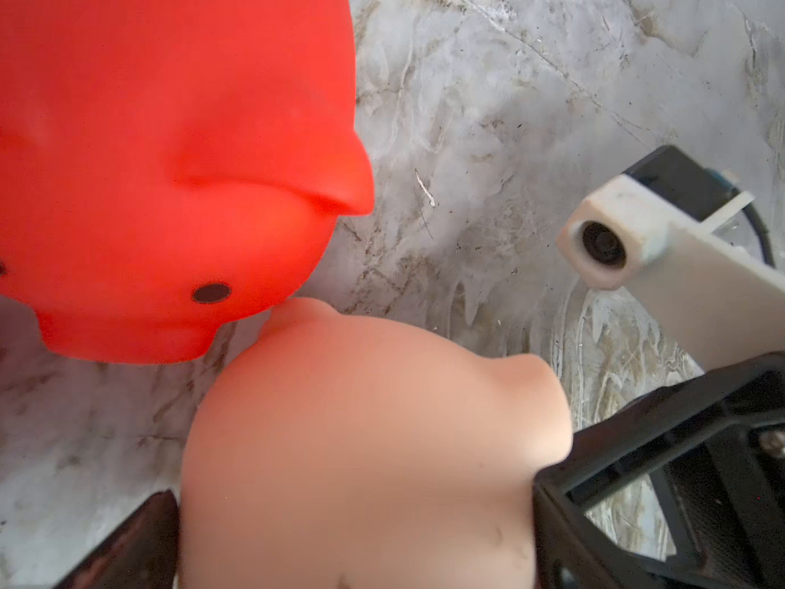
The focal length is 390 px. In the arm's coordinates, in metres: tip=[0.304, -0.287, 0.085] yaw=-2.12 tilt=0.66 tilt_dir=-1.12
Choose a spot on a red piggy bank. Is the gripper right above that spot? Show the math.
Red piggy bank: at (99, 95)
Spot straight below the gripper: (358, 509)
Offset right in the image: about -0.053 m
Offset up in the image: about 0.075 m
Image right, in the arm's axes = (cos(yaw), sin(yaw)) = (cos(-2.12), sin(-2.12)) = (-0.522, -0.853)
Image up, in the arm's axes = (-sin(yaw), cos(yaw)) = (0.853, -0.522)
Move = offset right * image right + offset up * image up = -0.053 * (-0.522, -0.853) + 0.075 * (0.853, -0.522) = (0.092, 0.006) m
Target = tip + move = (0.304, -0.287) + (0.092, 0.006) = (0.396, -0.281) m
Length of the move = sqrt(0.092^2 + 0.006^2) = 0.092 m
Lined up (within 0.02 m)? 0.092 >= 0.02, so no
